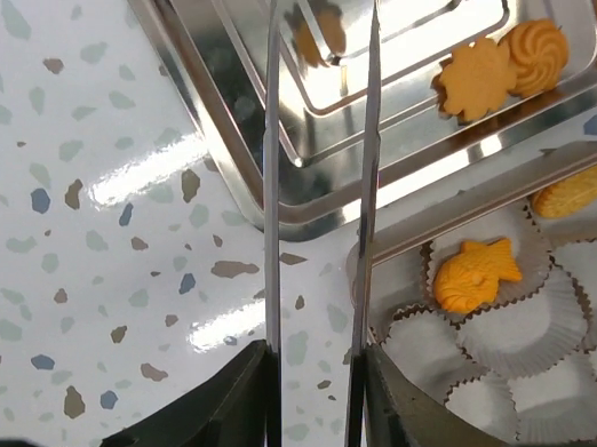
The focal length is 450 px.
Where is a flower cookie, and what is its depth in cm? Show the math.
Location: (478, 78)
Edge pixels: (466, 45), (486, 113)
Apparent size = √((486 − 466)² + (113 − 45)²) = 71 px
Physical size ≈ 3.9 cm
Distance = focal length × physical size ÷ apparent size = 450 × 3.9 ÷ 71 = 24.7 cm
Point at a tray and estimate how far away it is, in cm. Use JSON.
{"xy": [209, 40], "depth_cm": 25.7}
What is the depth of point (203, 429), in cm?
7.8
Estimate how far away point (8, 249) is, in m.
0.288
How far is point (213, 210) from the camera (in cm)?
28.5
